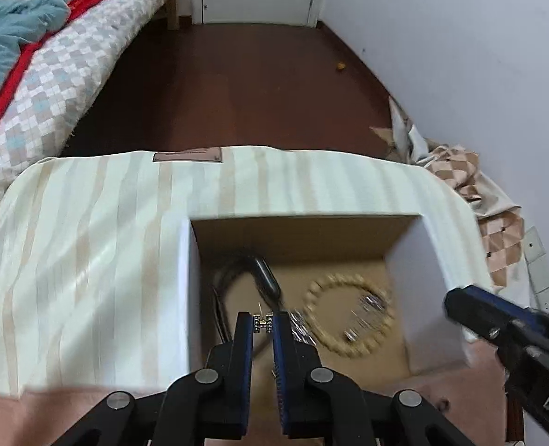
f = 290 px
Input: The spot at [418, 327] is how far from the spot at [45, 391] in m?
Output: Roughly 0.297m
Input: Tell me the distance between the camera and the spot at [295, 413]. In m, please.
Output: Roughly 0.061m
Input: Estimate how far from the lens the spot at [260, 13] is. In m, please.
Output: Roughly 1.724m
Input: How much deeper does the spot at [418, 327] sit in the image than the spot at [45, 391] in m?
Output: Roughly 0.071m
